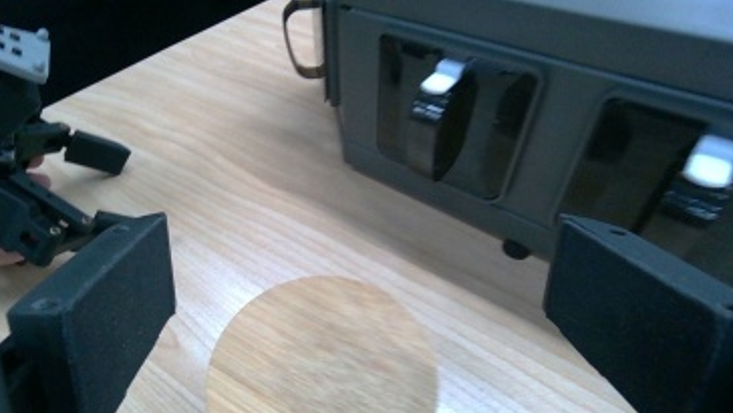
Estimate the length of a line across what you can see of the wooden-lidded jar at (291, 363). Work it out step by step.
True size ≈ 5.9 cm
Edge pixels: (210, 363), (435, 363)
Size in the image = 435 - 210 = 225 px
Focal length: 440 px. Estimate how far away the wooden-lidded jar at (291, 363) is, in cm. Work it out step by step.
Depth = focal length * true size / size in the image = 440 * 5.9 / 225 = 11.5 cm
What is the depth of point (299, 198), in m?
0.272
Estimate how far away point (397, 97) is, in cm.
21.6
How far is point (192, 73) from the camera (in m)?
0.404
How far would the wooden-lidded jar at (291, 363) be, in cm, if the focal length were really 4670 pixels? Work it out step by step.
Depth = focal length * true size / size in the image = 4670 * 5.9 / 225 = 122.5 cm
